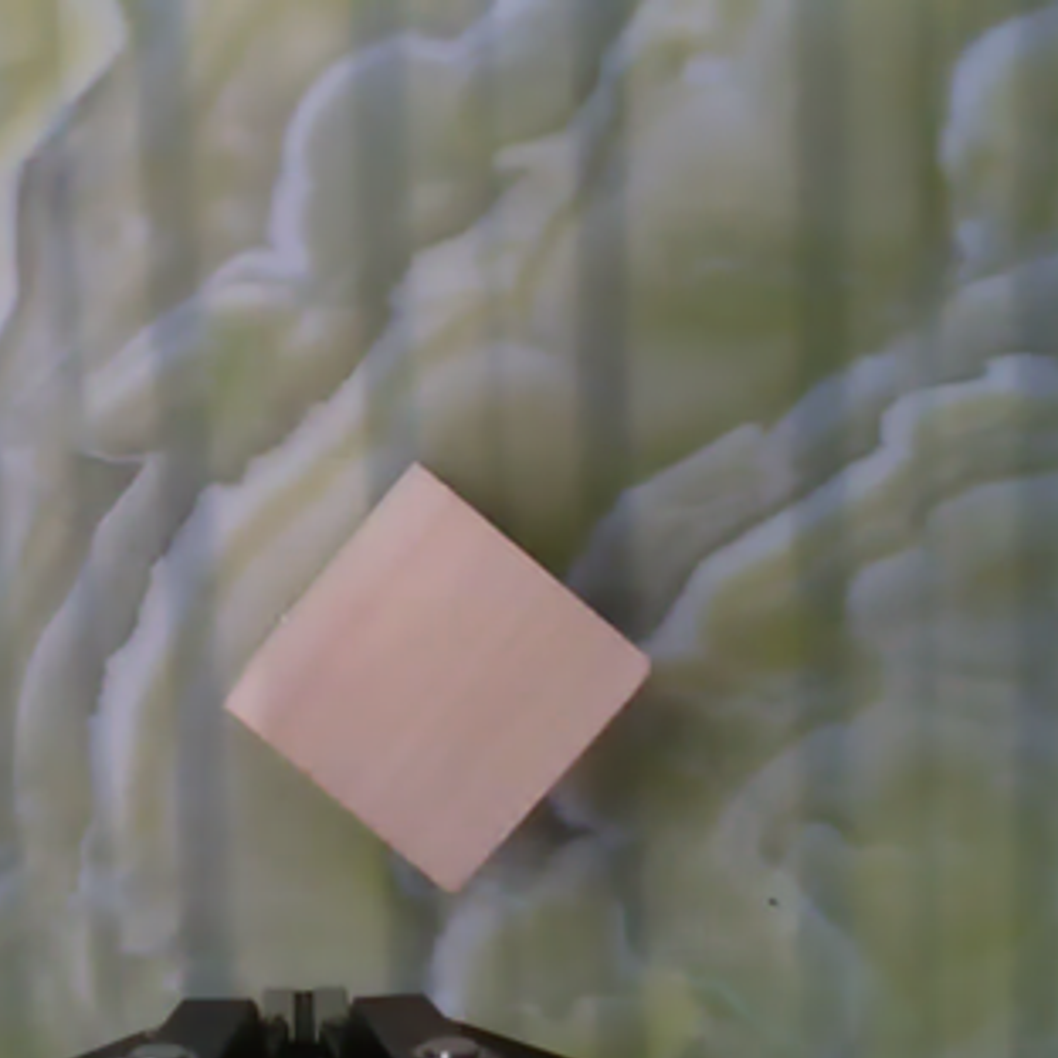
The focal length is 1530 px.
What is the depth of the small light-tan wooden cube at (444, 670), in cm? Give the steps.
Real size: about 5.0 cm
Edge pixels: (336, 799), (536, 564)
Size in pixels = sqrt((536 - 336)^2 + (799 - 564)^2) = 309 px
Depth = focal length * real size / size in pixels = 1530 * 5.0 / 309 = 24.8 cm
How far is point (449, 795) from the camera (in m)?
0.247
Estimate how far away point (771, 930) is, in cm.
29.6
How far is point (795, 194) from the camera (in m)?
0.281
